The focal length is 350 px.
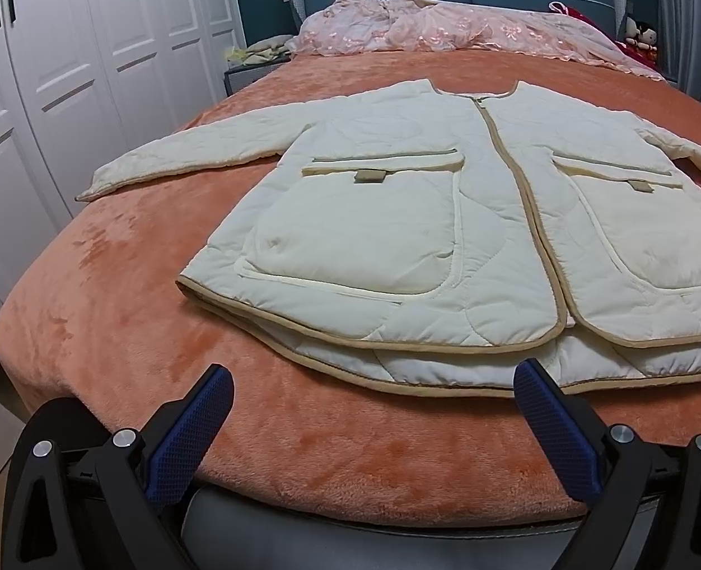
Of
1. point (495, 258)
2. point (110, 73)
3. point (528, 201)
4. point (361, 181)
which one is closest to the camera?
point (495, 258)

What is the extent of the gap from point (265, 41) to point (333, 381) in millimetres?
2047

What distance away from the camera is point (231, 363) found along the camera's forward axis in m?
0.201

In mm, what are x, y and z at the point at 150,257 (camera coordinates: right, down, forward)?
(-196, -24, 297)

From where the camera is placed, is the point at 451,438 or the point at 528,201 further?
the point at 528,201

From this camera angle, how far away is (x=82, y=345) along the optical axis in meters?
0.220

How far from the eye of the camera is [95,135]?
0.923 m

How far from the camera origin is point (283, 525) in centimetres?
14.8

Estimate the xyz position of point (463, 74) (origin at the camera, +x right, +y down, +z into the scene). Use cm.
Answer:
(28.1, -52.9, 71.7)

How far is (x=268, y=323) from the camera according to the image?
206 millimetres

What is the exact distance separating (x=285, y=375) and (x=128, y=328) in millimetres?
144

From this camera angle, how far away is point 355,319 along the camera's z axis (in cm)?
19.0

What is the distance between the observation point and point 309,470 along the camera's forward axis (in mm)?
155

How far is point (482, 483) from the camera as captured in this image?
0.137 metres

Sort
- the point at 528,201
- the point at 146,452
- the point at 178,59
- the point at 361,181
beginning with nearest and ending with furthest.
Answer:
the point at 146,452 < the point at 528,201 < the point at 361,181 < the point at 178,59

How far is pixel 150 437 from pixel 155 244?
0.972ft

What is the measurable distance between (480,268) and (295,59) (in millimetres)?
1472

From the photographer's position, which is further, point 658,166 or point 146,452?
point 658,166

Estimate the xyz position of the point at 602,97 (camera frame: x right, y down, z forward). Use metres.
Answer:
(0.598, -0.439, 0.566)

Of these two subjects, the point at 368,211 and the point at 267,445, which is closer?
the point at 267,445

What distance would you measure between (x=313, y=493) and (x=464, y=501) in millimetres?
73

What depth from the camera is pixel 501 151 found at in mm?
336

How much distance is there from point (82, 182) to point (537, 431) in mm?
1363
